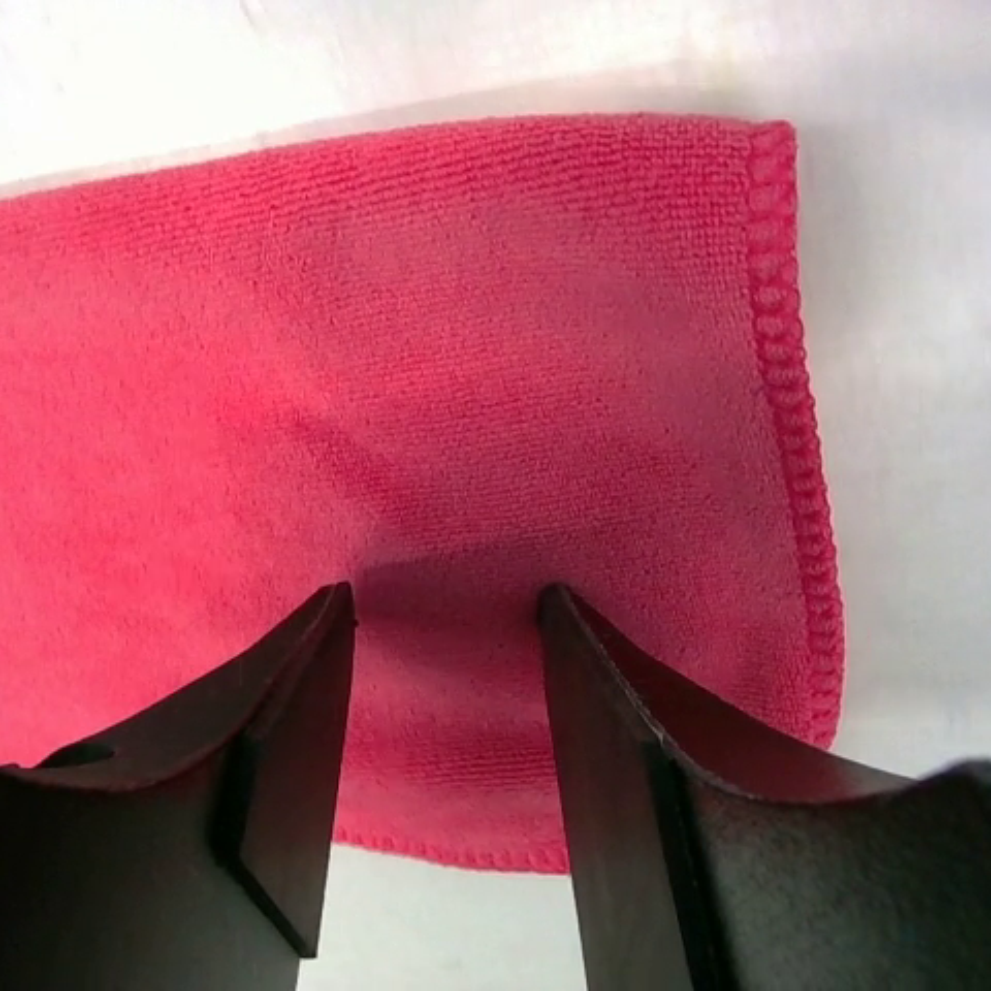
how much further forward from the jaw tips to the towel near <294, 349>
No need to be exact.
Answer: 3 cm
does the tool need to go right to center on the towel near <294, 349>
A: Yes
B: No
Answer: B
